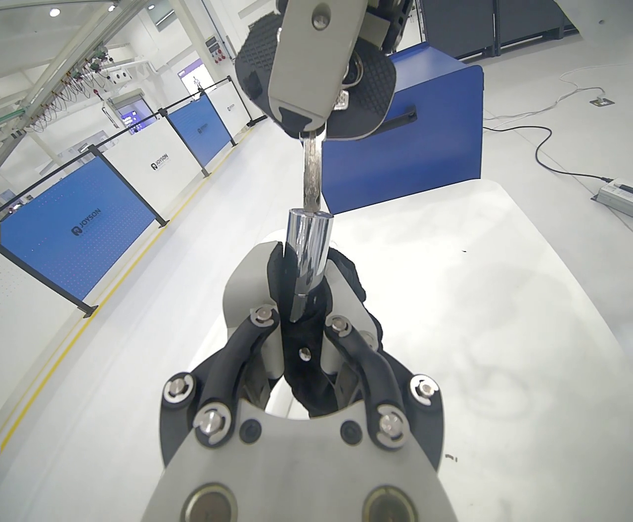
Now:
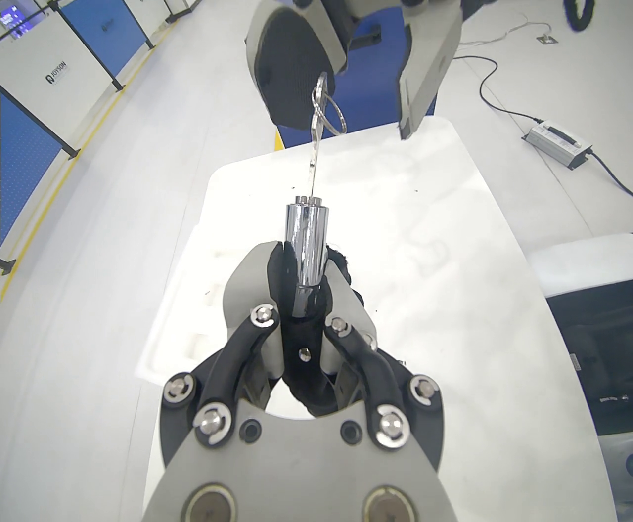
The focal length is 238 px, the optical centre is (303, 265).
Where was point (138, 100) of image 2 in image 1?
[219, 184]
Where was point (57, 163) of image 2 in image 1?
[149, 230]
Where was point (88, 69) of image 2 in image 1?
[184, 161]
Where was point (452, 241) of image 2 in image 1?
[513, 306]
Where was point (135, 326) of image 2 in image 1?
hidden
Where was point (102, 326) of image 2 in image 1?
[152, 375]
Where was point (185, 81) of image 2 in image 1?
[257, 169]
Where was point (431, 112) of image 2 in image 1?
[478, 177]
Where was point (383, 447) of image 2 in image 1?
on the gripper
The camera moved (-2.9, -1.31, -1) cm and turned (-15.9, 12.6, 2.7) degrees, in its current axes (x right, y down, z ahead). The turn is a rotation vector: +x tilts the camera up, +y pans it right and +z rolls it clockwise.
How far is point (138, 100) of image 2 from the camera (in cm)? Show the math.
Match in image 1: (219, 184)
Lens distortion: too large to triangulate
Depth by eye ≈ 274.0 cm
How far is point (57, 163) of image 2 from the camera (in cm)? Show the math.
Match in image 1: (149, 230)
Lens distortion: too large to triangulate
Depth by eye ≈ 240.6 cm
